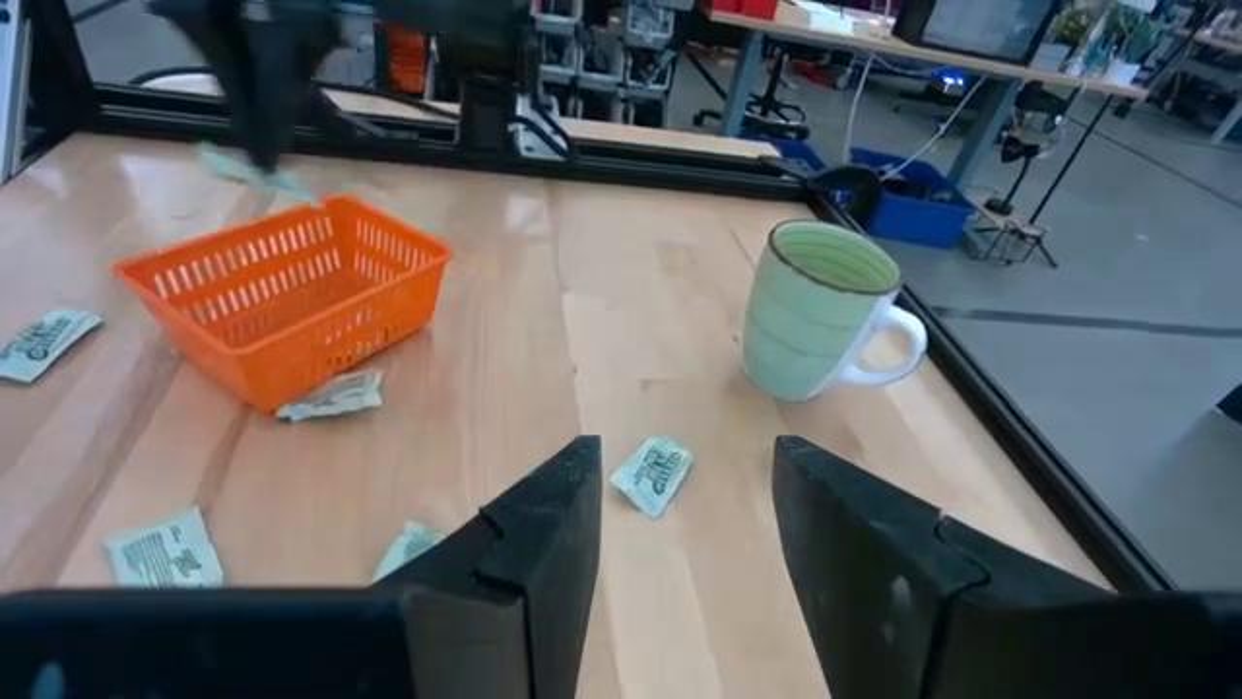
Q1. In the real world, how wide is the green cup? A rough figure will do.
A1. 99 millimetres

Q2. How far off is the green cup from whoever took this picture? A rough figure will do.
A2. 380 millimetres

